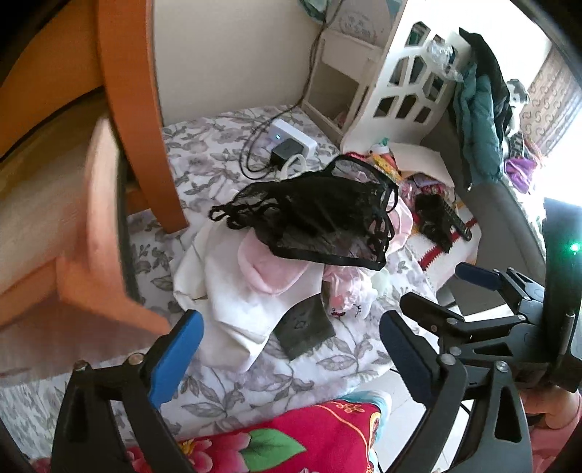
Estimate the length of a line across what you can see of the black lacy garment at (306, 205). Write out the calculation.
Real size ~ 18.6 cm
Opposite edges: (236, 195), (388, 217)
Apparent size = sqrt((388 - 236)**2 + (217 - 195)**2) = 154 px
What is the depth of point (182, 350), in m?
0.084
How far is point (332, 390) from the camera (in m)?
0.252
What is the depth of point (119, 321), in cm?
8.6
